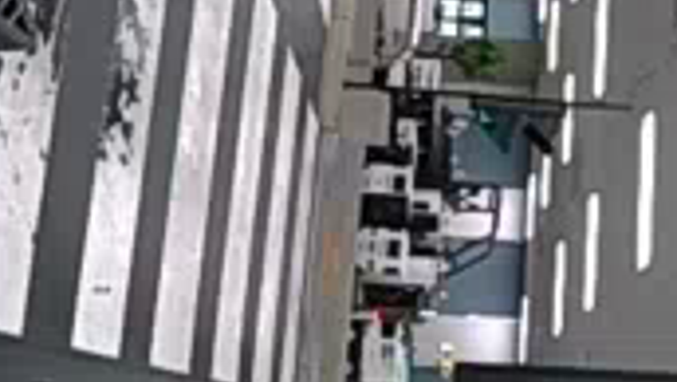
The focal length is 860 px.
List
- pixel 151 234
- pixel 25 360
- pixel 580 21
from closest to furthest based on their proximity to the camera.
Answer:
pixel 25 360, pixel 151 234, pixel 580 21

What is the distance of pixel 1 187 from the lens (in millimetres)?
2193

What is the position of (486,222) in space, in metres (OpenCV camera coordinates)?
(1.802, 0.403, 10.448)

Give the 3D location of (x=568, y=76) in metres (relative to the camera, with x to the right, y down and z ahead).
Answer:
(2.631, -1.280, 9.931)

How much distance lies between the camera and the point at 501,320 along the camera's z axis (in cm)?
1029.4

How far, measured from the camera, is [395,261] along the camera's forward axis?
32.104 ft

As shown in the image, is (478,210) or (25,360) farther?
(478,210)

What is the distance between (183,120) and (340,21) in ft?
12.643

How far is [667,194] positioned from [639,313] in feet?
3.398

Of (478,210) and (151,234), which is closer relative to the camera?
(151,234)

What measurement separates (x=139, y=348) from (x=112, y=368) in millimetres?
256

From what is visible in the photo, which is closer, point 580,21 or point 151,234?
point 151,234

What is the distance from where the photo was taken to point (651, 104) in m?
7.010

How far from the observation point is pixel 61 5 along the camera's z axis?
2468 millimetres

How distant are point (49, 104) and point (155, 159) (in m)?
0.864

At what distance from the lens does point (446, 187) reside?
33.205 ft

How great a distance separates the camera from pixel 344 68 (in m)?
7.280

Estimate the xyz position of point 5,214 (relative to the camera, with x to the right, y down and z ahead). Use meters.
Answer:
(-0.852, 0.065, 2.209)

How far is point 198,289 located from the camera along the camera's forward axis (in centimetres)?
391.0

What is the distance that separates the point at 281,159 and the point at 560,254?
5043mm

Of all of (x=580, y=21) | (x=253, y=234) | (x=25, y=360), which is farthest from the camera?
(x=580, y=21)

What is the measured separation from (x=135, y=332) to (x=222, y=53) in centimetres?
152.9

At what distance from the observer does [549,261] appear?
971.8 centimetres
